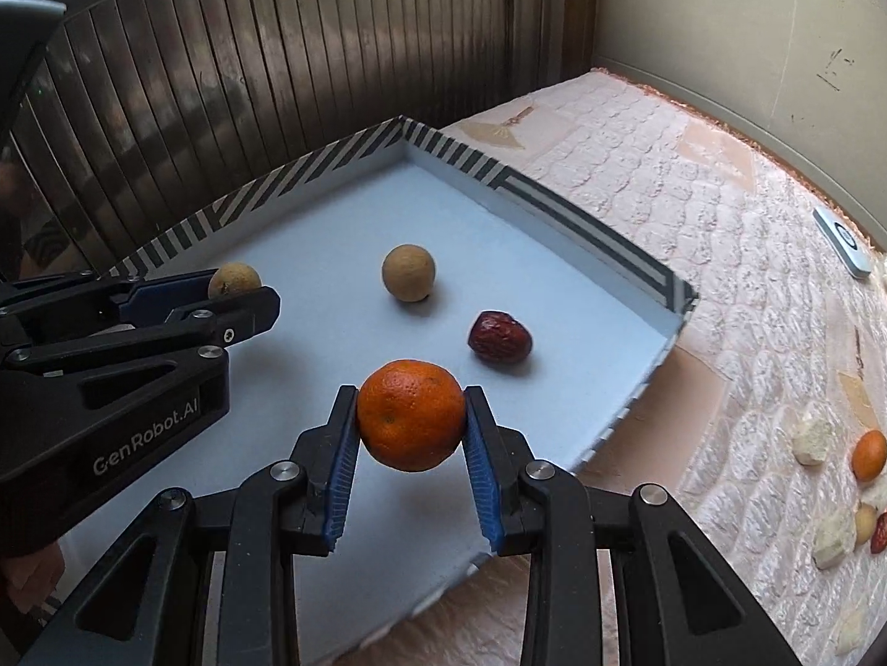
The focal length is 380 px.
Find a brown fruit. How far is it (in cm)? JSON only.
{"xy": [498, 338], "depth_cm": 15.5}
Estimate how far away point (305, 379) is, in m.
0.17
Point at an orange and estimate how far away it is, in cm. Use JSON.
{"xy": [412, 405], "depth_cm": 10.1}
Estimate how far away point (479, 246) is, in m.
0.21
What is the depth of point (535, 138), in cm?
29.9
